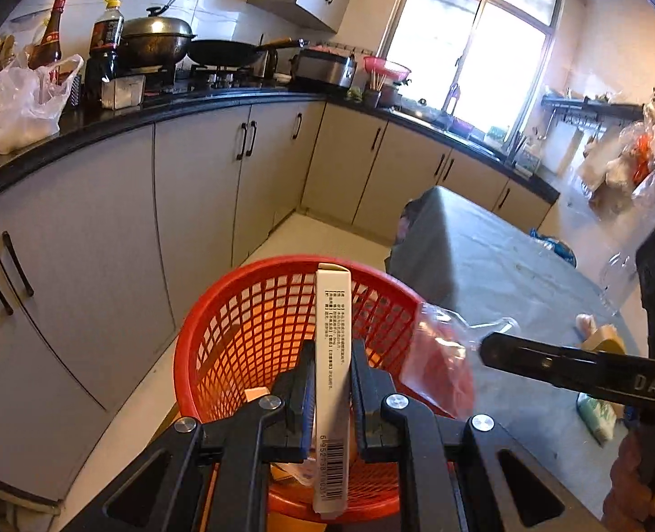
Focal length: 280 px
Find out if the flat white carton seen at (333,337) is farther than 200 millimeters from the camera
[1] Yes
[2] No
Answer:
2
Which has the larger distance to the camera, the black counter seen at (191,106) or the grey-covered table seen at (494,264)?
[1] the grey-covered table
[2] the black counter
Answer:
2
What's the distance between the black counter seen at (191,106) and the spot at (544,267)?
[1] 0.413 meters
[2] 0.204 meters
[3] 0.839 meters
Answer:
3
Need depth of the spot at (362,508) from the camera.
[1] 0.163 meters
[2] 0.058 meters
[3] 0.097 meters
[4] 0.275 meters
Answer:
3
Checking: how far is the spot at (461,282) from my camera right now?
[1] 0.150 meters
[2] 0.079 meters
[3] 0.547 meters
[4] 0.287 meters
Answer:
4
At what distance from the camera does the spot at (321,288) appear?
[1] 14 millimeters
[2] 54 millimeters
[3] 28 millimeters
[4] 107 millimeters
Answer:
4
